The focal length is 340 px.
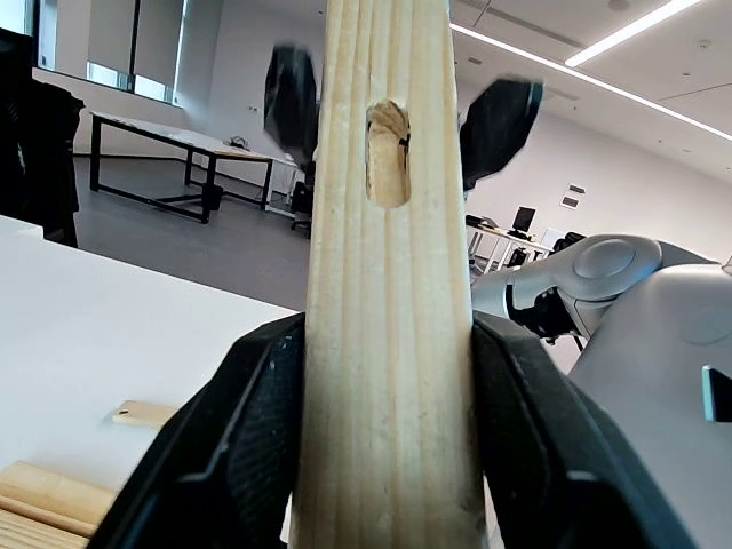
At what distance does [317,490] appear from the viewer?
0.072 metres

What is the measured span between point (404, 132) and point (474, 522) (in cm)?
9.9

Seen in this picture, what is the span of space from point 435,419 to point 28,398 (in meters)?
0.449

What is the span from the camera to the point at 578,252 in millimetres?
274

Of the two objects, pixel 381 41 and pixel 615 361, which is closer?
pixel 381 41

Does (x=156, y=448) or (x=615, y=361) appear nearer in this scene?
(x=156, y=448)

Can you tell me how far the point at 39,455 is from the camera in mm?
294

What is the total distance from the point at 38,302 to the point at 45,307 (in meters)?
0.013

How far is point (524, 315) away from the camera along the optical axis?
1.015ft

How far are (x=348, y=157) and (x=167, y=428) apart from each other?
0.075m

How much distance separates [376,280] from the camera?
84mm

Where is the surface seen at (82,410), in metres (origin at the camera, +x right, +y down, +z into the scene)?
(-0.295, 0.113, 0.346)

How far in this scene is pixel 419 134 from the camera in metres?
0.096

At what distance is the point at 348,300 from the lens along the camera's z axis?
0.082 m

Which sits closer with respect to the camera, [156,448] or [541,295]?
[156,448]

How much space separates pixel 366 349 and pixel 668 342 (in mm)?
181

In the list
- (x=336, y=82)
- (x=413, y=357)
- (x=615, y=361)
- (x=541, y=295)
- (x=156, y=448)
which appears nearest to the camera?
(x=156, y=448)

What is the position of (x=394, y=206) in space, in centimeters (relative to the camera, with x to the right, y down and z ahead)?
(0.5, -2.5, 9.6)

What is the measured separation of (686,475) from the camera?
157 millimetres

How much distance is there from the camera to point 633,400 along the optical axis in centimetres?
18.3

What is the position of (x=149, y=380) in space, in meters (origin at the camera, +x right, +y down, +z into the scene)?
(-0.270, 0.098, 0.411)

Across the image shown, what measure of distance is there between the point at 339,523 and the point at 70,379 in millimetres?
448

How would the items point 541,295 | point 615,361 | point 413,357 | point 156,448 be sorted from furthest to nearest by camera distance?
point 541,295
point 615,361
point 413,357
point 156,448
